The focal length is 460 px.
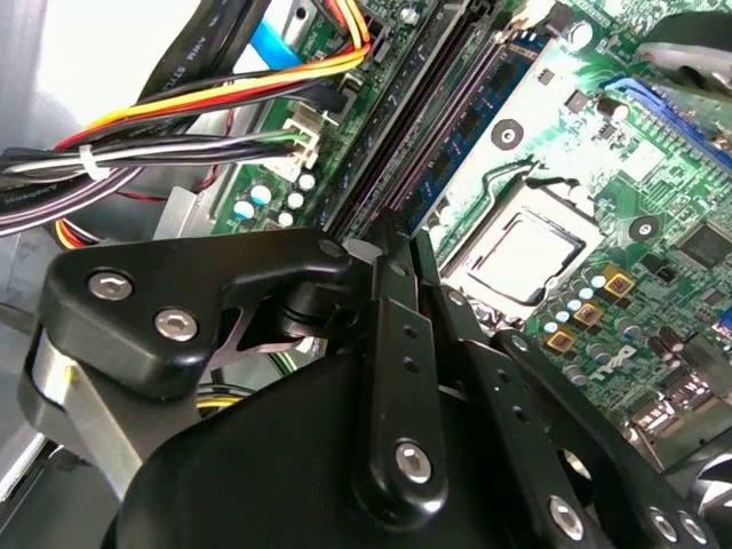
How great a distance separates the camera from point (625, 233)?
0.189 metres

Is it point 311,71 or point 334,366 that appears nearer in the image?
point 334,366

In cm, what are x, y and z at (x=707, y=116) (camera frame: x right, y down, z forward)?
(10.0, -4.5, 13.0)

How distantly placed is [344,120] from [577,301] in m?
0.127

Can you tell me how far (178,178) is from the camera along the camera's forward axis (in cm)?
19.0

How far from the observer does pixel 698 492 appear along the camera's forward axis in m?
0.185

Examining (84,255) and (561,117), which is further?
(561,117)

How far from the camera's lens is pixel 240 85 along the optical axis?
0.113m

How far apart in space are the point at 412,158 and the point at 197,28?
0.289 feet

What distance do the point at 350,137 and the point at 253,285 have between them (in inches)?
3.61

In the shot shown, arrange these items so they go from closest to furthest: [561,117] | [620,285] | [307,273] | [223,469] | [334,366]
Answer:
[223,469], [334,366], [307,273], [561,117], [620,285]

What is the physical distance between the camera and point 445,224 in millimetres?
186

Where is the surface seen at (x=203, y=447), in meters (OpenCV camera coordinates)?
(-0.022, 0.024, 0.061)

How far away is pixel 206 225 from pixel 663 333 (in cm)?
21.9

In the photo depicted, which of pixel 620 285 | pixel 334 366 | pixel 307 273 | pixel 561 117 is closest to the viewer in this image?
pixel 334 366

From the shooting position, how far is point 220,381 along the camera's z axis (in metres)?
0.243

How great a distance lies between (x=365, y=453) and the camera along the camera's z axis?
65 mm

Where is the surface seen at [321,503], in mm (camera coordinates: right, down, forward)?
(-6, 32, 61)

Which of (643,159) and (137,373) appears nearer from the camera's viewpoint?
(137,373)

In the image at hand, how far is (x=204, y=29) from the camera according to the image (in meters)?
0.102

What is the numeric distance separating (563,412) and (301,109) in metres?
0.122

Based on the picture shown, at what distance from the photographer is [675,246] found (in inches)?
7.59

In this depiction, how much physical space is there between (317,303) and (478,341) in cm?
4.2
